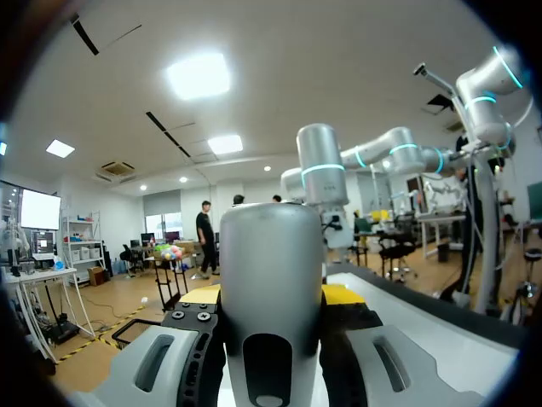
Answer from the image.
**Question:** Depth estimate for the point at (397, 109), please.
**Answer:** 2.26 meters

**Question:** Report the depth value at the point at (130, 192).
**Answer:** 4.35 meters

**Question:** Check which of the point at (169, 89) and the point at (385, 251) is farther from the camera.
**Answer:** The point at (385, 251)

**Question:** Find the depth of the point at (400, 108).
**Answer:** 2.21 meters

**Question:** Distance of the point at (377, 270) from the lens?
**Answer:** 2.40 meters

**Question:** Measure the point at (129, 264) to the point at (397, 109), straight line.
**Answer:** 7.41 meters

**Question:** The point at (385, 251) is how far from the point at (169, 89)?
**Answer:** 3.36 meters

